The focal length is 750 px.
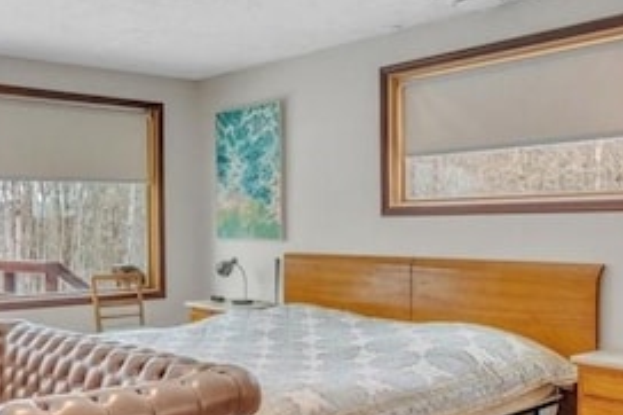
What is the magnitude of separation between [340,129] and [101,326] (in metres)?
2.40

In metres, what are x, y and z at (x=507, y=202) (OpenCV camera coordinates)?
(1.13, -0.02, 4.52)

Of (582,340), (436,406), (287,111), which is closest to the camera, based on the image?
(436,406)

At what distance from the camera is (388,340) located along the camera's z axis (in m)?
4.10

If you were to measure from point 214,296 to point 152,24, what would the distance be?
266 centimetres

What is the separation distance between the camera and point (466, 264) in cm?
461

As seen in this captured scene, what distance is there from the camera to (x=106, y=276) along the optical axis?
5784mm

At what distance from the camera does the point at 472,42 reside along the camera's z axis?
4.71 metres

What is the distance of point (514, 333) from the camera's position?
4.31 metres

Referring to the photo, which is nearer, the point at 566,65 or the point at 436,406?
the point at 436,406

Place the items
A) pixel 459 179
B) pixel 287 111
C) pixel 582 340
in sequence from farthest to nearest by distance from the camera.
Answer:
pixel 287 111 > pixel 459 179 > pixel 582 340

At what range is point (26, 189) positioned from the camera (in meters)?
5.54

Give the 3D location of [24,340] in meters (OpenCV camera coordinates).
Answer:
(-1.43, 0.66, 3.56)

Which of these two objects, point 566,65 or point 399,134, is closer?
point 566,65

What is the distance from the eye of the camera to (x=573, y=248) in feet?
13.9

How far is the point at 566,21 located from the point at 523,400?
2.06 metres

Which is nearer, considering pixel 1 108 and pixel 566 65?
pixel 566 65

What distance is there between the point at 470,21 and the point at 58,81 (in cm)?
308

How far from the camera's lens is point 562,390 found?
4128 mm

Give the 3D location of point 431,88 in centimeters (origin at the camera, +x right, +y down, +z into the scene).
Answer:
(76, -77, 497)

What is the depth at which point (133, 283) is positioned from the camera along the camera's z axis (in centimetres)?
598

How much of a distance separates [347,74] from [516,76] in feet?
4.22

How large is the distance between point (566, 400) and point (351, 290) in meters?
1.58
